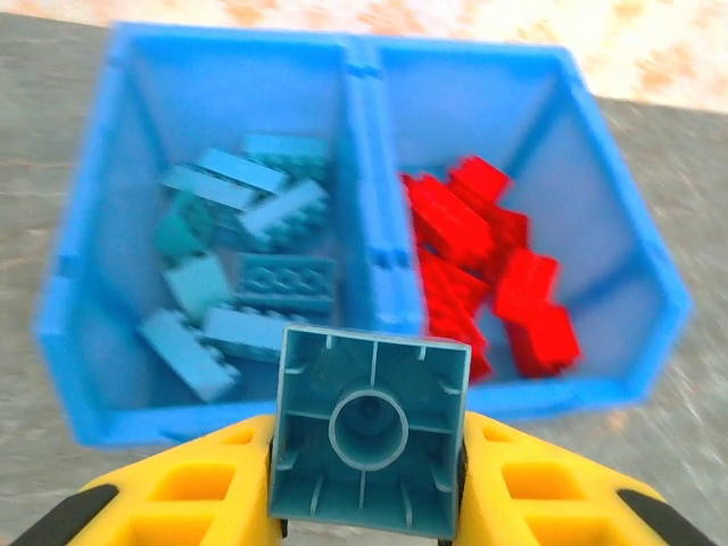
What's the depth to the bin at <637, 267>, in mm? Answer in JSON.
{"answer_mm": 247}
So how far away from us is the teal brick at <370, 427> in this picture, in mm? Answer in JSON.
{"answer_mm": 82}
how far apart the spot at pixel <350, 245> and the teal brick at <370, 427>
[mm] Answer in JSON.
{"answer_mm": 199}
What's the distance to the spot at pixel <696, 457> from the camera position, in mm? Answer in JSON.
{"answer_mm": 302}
Looking at this photo, what's the depth of the spot at pixel <415, 513>, in mm? Answer in JSON.
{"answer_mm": 74}
